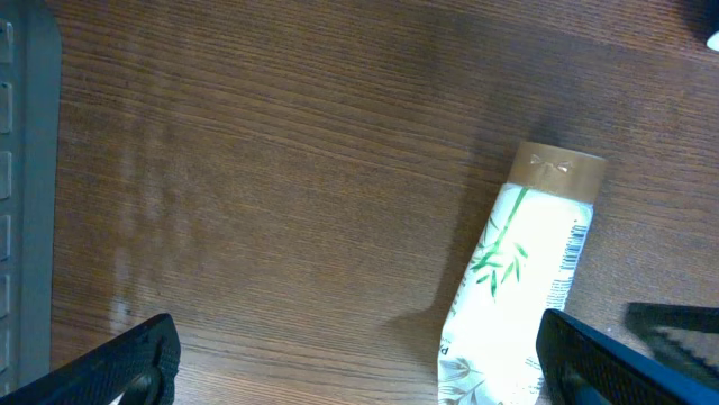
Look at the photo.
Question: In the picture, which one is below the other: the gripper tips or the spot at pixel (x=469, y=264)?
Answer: the gripper tips

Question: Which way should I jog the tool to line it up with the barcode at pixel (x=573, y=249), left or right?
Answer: right

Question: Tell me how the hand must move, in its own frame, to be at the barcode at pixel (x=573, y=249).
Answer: 11.9 cm to the right, then 3.9 cm down, then 9.9 cm forward

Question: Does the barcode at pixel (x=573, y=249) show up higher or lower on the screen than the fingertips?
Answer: higher

